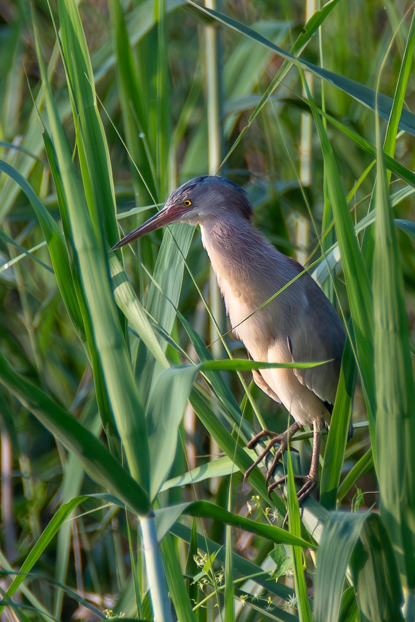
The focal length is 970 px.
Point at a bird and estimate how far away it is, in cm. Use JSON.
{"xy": [267, 322], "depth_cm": 85.9}
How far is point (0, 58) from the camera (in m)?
1.108
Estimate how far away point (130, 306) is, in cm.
64.5
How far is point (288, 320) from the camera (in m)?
0.861
